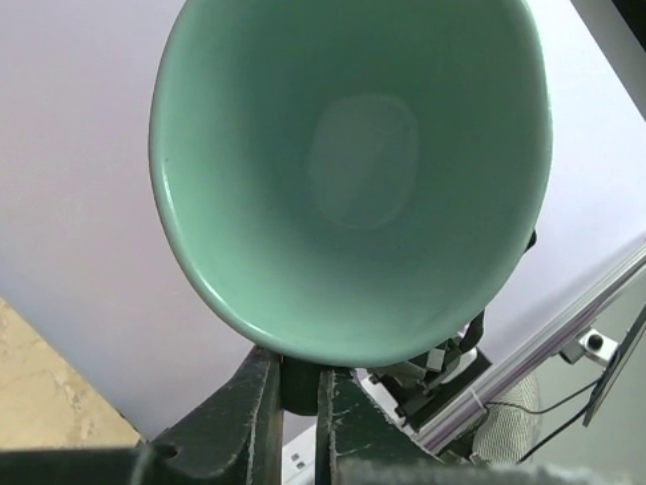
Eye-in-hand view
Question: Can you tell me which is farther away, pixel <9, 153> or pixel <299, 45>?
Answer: Pixel <9, 153>.

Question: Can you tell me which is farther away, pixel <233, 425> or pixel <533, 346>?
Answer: Pixel <533, 346>.

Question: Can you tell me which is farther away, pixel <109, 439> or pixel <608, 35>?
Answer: Pixel <608, 35>.

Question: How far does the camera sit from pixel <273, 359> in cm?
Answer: Around 12.0 centimetres.

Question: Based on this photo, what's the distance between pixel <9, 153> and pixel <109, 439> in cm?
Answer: Around 43.0 centimetres.

